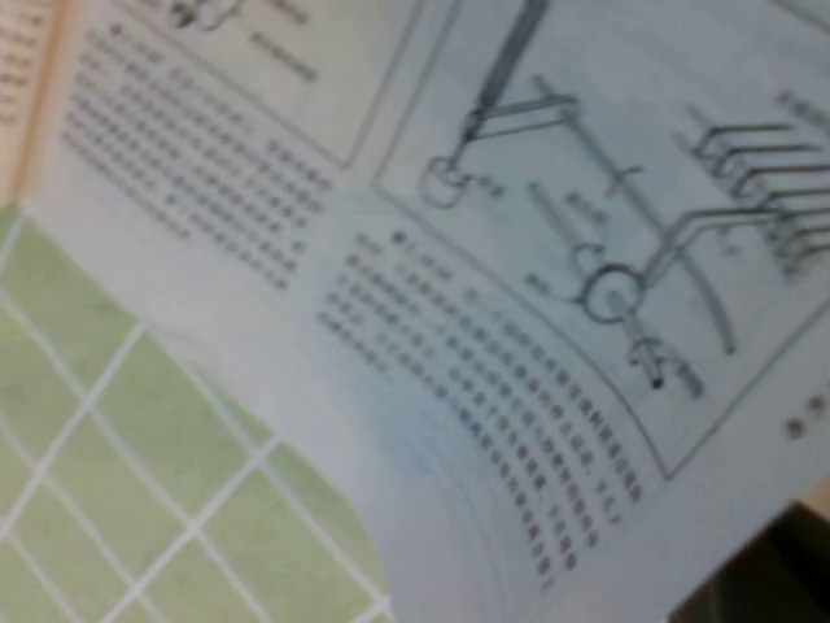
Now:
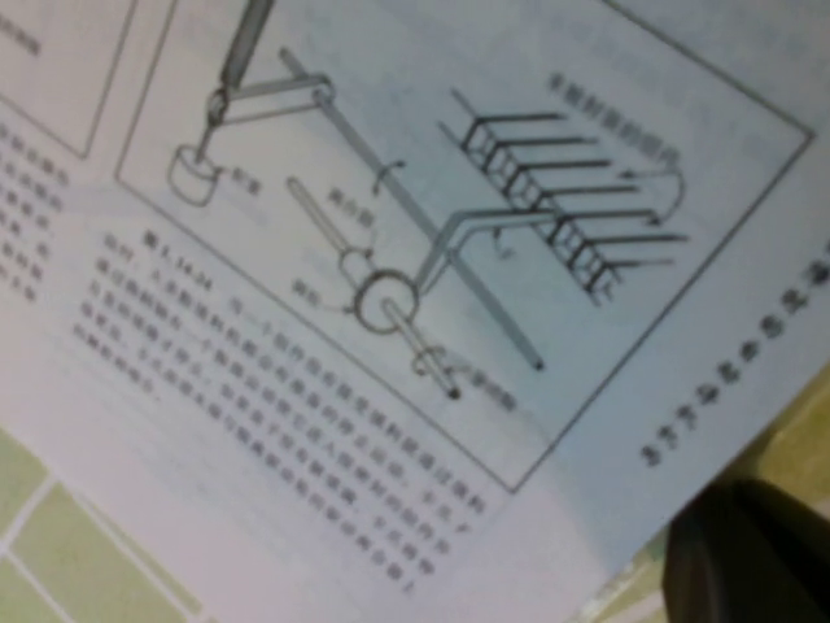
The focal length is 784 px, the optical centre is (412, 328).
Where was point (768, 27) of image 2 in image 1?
out of view
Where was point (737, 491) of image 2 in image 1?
on the gripper
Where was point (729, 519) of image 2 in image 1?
on the gripper
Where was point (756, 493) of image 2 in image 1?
on the gripper
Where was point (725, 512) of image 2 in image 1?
on the gripper
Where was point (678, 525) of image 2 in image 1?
on the gripper
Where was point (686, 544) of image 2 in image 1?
on the gripper
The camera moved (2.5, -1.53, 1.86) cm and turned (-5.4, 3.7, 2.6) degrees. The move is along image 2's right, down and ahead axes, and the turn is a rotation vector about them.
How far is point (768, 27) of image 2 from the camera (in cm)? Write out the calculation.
In image 1: out of view, so can't triangulate
Estimated depth ≈ 8.6 cm
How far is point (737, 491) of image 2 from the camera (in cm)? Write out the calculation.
In image 1: it moves with the camera, so can't triangulate
Estimated depth ≈ 11.0 cm
